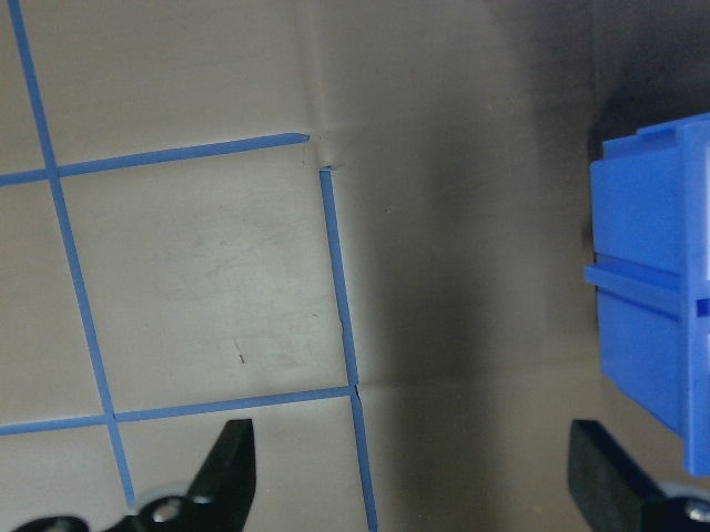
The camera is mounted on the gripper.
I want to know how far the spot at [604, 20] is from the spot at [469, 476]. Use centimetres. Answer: 42.5 cm
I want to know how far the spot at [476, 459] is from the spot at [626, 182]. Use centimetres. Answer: 29.2 cm
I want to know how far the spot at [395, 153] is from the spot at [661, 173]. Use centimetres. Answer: 20.6 cm
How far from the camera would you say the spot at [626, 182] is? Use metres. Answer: 0.361 m
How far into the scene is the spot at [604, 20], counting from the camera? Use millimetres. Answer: 420 mm
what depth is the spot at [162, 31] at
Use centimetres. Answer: 43.0 cm
